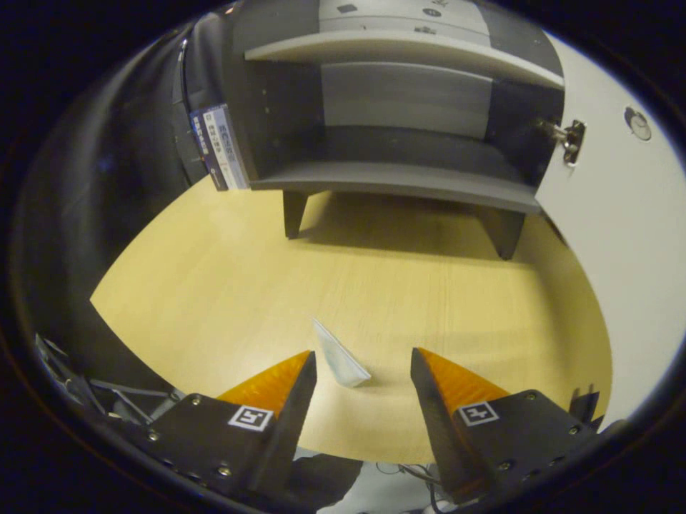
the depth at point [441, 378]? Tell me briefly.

The camera is 9.5 cm from point [441, 378].

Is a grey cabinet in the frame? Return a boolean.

true

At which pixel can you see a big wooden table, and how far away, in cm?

[244, 285], 28.3 cm

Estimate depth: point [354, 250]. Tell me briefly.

The camera is 30.5 cm from point [354, 250].

